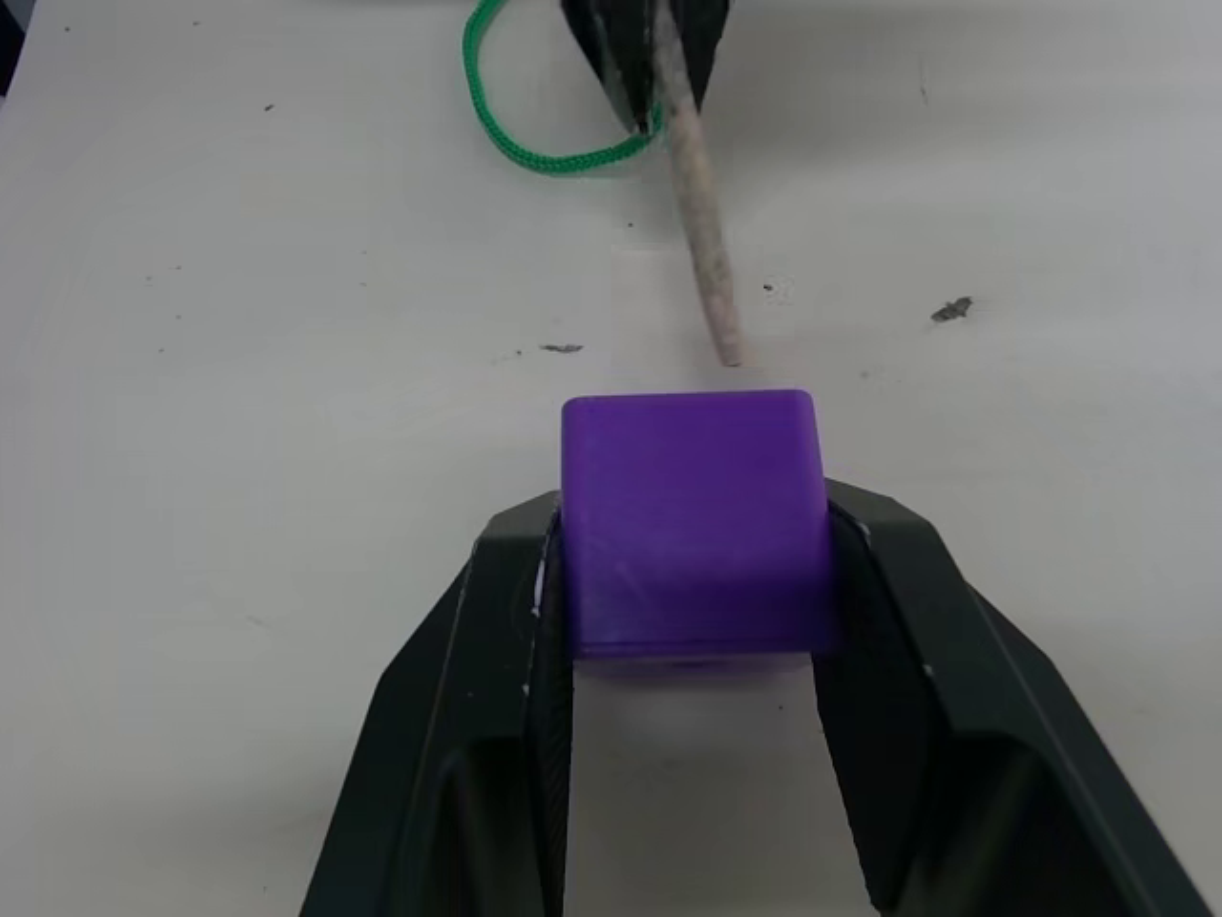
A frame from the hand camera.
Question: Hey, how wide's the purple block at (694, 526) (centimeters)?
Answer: 2.8 centimeters

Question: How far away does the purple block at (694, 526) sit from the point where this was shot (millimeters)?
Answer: 79 millimeters

